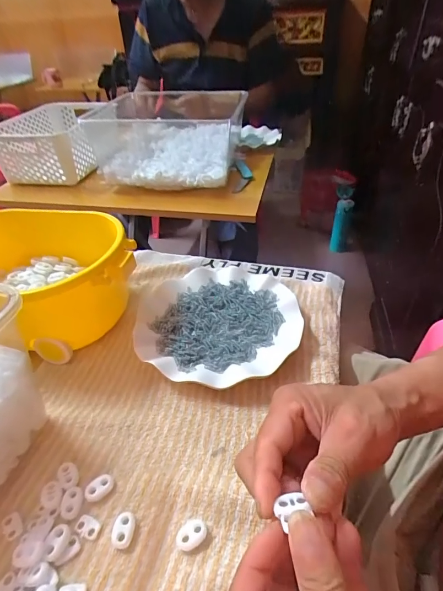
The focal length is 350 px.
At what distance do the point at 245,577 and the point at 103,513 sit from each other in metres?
0.13

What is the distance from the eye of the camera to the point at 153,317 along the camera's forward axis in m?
0.41

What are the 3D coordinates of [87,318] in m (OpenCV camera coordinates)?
(-0.140, 0.024, 0.369)

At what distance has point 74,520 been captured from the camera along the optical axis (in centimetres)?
26.2

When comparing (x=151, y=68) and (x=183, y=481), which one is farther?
(x=151, y=68)

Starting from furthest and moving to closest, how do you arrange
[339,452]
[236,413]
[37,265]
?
[37,265] → [236,413] → [339,452]

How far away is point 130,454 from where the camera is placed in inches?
11.91

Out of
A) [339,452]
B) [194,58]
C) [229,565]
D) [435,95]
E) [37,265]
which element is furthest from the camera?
[194,58]

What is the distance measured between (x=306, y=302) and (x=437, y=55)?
889mm

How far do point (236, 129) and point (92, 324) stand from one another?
803mm

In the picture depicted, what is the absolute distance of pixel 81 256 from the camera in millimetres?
462

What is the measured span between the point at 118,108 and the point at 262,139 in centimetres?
41.7

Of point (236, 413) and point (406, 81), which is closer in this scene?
point (236, 413)

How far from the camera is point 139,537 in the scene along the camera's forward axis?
0.836ft

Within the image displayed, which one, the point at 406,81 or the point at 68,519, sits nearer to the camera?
the point at 68,519

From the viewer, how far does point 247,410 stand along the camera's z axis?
0.33 m

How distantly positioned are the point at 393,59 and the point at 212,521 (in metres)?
1.27

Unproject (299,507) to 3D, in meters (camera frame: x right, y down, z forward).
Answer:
(0.043, 0.117, 0.195)

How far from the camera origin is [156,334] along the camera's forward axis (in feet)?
1.27

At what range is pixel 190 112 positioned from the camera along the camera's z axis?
3.419 feet

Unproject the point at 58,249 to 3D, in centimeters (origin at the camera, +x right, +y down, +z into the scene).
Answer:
(-21.6, -6.1, 46.5)

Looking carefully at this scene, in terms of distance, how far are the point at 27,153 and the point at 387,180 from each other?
4.127 feet

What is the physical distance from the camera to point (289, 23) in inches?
62.19
